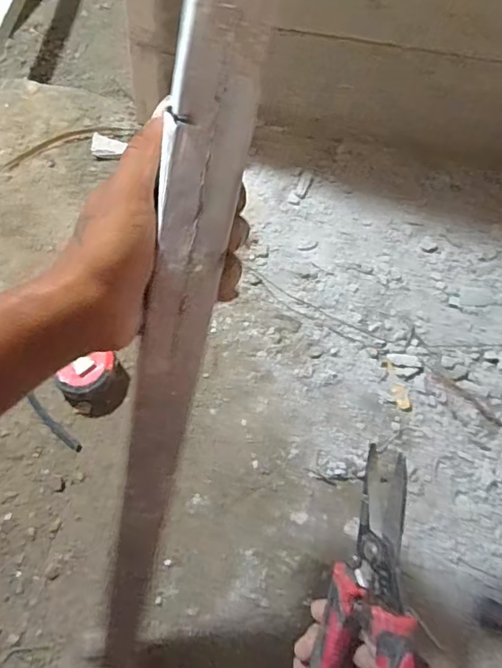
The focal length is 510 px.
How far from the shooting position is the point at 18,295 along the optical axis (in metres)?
0.242

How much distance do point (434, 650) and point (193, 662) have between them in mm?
239

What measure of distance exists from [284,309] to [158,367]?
0.399 m

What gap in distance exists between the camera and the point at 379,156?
0.763m

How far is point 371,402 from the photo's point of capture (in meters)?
0.650

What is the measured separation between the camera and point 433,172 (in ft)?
2.545

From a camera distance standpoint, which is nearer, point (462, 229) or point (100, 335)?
point (100, 335)

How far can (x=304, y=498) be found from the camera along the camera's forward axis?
23.83 inches

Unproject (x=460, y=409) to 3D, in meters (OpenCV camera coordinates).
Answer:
(0.242, 0.082, 0.662)

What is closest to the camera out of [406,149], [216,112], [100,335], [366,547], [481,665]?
[216,112]

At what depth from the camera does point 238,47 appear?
0.659 feet

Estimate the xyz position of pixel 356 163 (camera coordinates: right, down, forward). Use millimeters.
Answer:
(155, -259, 766)

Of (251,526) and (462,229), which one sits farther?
(462,229)

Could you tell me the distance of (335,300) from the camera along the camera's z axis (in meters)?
0.691

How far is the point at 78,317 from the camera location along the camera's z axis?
24.9 centimetres

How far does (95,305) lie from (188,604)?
413mm

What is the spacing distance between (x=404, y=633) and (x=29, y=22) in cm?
118.0

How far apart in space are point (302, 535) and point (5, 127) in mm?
696

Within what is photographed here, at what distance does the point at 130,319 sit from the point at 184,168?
0.286ft

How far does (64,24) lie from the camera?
98.0 centimetres

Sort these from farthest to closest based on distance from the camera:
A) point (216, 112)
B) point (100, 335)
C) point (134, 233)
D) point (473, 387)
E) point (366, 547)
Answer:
1. point (473, 387)
2. point (366, 547)
3. point (100, 335)
4. point (134, 233)
5. point (216, 112)

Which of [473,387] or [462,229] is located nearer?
[473,387]

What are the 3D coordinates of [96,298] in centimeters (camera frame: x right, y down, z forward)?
(-7.7, -1.9, 24.6)
